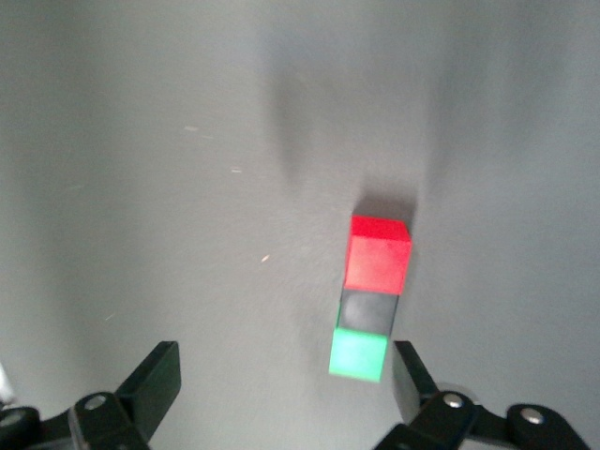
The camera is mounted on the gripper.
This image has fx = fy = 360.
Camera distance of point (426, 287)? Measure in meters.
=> Approximately 0.248 meters
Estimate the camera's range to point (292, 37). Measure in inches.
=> Approximately 8.3 inches
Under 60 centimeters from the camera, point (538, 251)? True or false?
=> True
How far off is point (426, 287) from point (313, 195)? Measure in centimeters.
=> Approximately 9.9 centimeters
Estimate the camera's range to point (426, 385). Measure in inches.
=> Approximately 4.5 inches
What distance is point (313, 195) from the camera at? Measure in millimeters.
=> Approximately 239 millimeters
